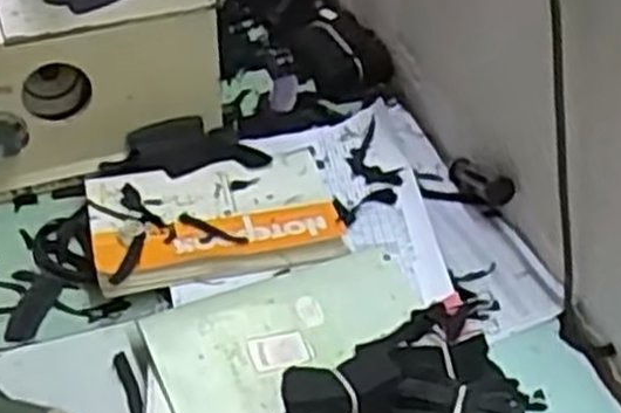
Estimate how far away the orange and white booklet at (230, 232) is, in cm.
77.2
